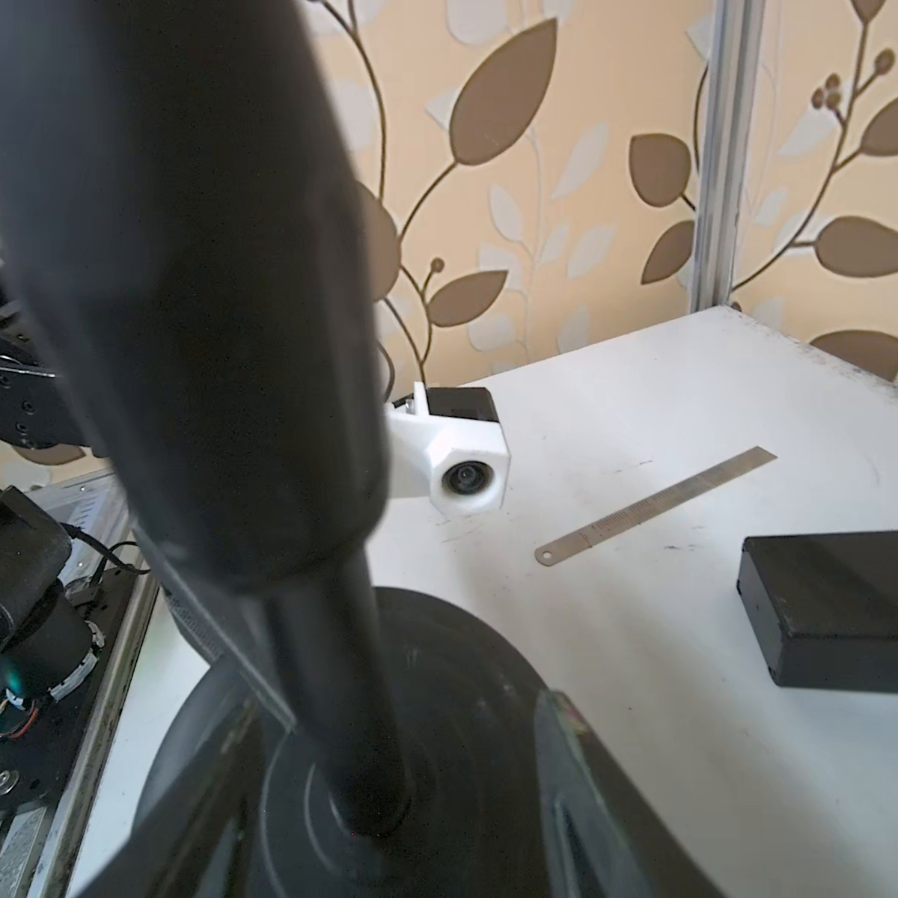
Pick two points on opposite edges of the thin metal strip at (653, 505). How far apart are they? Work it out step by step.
Physical size ~ 21.6 cm
Edge pixels: (537, 560), (768, 452)
Size in pixels = sqrt((768 - 537)**2 + (560 - 452)**2) = 255 px
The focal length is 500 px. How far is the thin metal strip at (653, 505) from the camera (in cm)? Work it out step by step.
Depth = focal length * physical size / size in pixels = 500 * 21.6 / 255 = 42.4 cm
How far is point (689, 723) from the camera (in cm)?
28.1
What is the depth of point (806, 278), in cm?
53.2
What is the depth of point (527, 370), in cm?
62.5
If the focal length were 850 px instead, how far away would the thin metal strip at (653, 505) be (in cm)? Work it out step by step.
Depth = focal length * physical size / size in pixels = 850 * 21.6 / 255 = 72.0 cm
